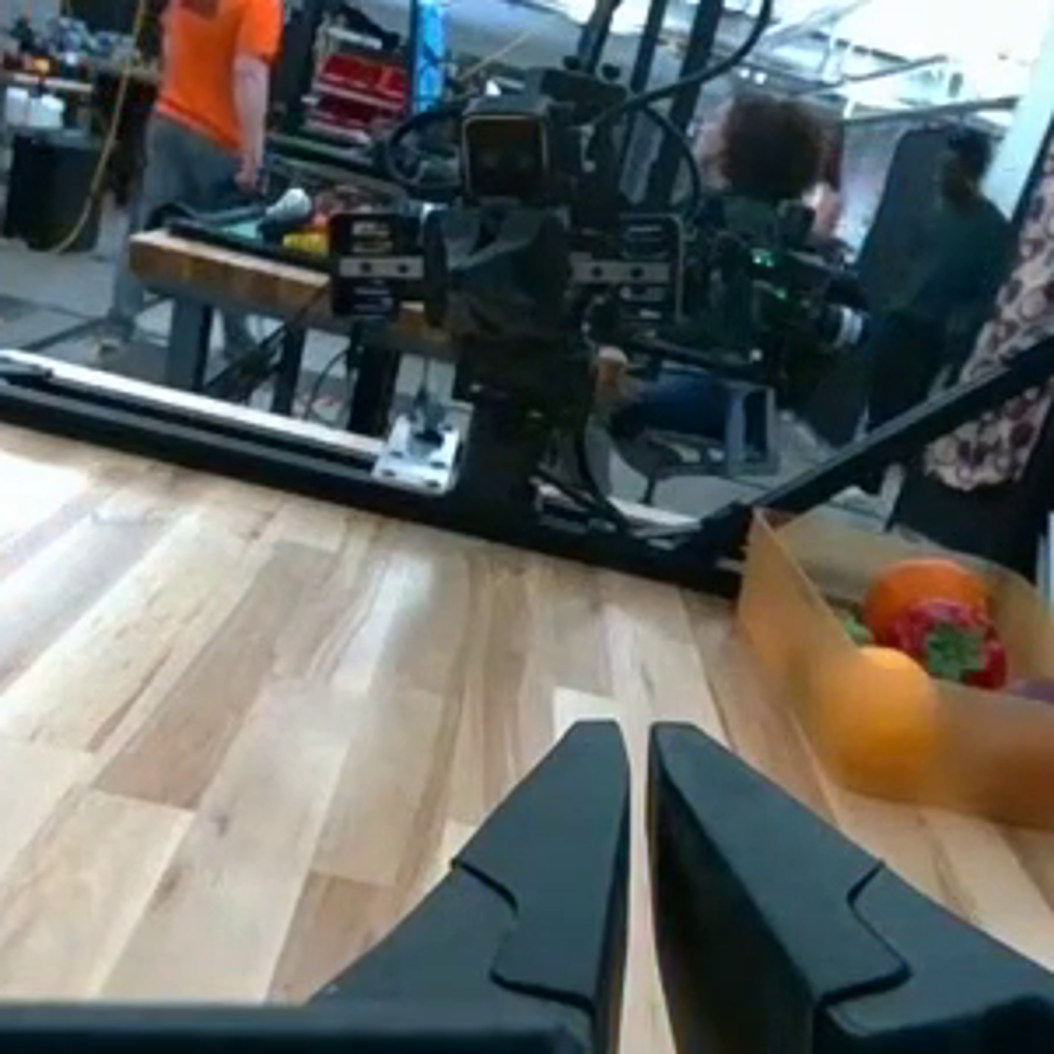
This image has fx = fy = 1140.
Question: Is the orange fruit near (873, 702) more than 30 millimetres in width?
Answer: Yes.

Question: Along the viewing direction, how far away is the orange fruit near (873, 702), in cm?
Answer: Its depth is about 54.8 centimetres.

